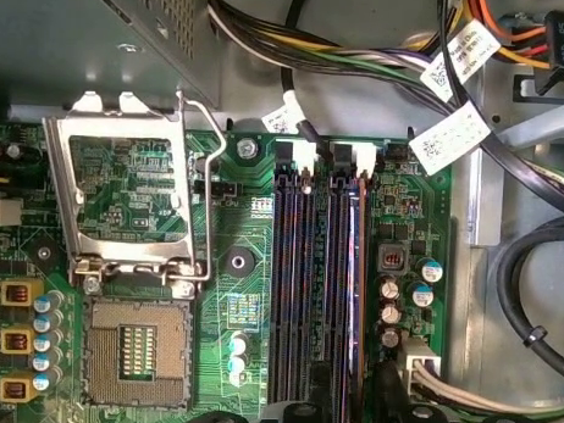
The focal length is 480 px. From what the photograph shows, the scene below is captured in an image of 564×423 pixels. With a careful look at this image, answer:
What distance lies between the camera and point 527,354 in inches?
7.62

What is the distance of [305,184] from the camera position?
0.581ft

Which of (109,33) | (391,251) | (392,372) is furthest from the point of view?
(391,251)

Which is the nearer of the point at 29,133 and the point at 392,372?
the point at 392,372

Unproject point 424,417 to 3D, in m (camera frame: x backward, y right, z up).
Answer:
(-0.112, 0.034, -0.050)

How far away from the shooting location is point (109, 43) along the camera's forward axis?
11.9cm

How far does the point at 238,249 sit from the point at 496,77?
0.12 m

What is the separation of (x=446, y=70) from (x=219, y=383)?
140mm

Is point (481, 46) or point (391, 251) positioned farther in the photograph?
point (391, 251)

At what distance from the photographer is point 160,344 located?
0.19 m

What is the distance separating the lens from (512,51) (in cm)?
15.8

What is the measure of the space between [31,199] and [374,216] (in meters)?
0.13

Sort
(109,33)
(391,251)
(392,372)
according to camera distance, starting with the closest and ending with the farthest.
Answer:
1. (109,33)
2. (392,372)
3. (391,251)

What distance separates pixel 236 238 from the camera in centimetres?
18.7

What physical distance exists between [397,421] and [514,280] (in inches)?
4.02

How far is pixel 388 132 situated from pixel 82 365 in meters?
0.15

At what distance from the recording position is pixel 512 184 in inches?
7.52

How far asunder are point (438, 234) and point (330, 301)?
0.164ft

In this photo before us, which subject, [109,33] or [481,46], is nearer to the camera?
[109,33]

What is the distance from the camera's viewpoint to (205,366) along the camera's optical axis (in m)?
0.19

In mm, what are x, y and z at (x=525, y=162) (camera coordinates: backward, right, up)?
(-148, 78, 16)

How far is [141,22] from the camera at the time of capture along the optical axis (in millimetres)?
112

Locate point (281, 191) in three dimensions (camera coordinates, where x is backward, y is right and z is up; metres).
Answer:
(-0.179, 0.000, 0.007)
